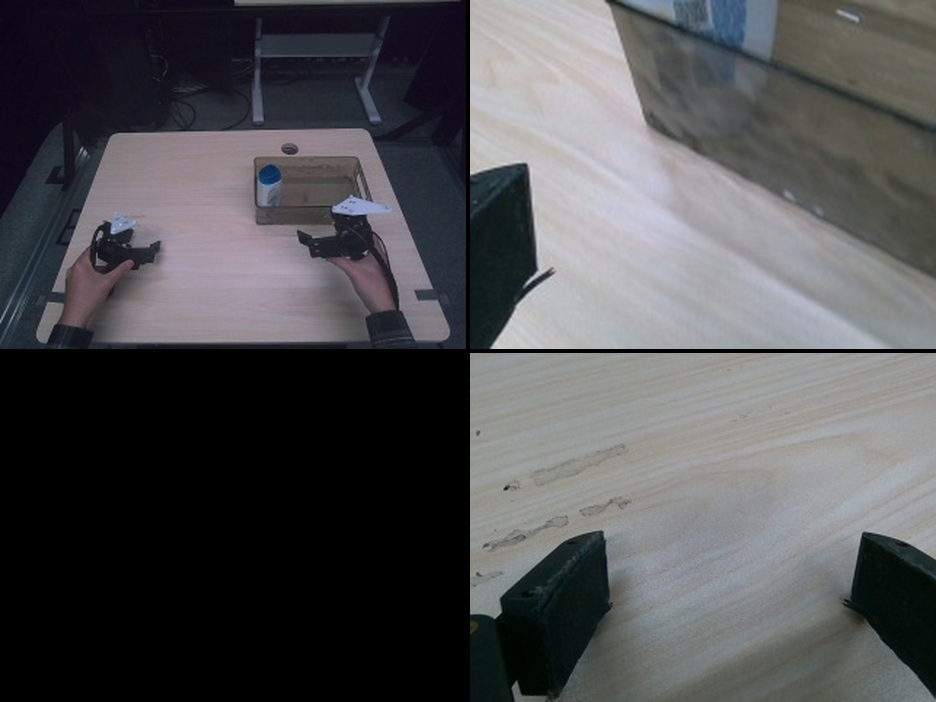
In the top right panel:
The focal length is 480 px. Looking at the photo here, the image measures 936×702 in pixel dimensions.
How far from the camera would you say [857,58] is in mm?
258

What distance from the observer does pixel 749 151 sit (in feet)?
0.66

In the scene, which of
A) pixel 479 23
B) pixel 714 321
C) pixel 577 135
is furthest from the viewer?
pixel 479 23

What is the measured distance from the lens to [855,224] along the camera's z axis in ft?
0.62

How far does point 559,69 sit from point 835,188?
0.585 ft

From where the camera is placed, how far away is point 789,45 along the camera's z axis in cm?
27.2

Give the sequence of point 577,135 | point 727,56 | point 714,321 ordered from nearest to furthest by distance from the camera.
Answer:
point 727,56, point 714,321, point 577,135

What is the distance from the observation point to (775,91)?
16.0 cm

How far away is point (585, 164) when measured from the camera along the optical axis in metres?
0.23

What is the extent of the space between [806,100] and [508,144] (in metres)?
0.16

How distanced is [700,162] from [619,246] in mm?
54

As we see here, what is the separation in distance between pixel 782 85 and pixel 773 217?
2.77 inches

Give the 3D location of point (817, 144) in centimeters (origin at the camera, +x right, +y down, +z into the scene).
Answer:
(4.0, -1.1, 16.7)

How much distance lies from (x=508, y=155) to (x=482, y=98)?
0.05m

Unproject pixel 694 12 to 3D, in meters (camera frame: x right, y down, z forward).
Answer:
(-0.003, -0.061, 0.177)

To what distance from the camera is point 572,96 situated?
0.870ft

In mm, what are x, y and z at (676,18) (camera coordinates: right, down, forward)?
(-10, -59, 178)

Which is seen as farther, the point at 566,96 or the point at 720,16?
the point at 566,96

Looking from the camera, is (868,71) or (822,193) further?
(868,71)

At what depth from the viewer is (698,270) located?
0.20 meters

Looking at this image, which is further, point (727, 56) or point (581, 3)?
point (581, 3)

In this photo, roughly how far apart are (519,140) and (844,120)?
6.73 inches

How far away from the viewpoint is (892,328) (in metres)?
0.17
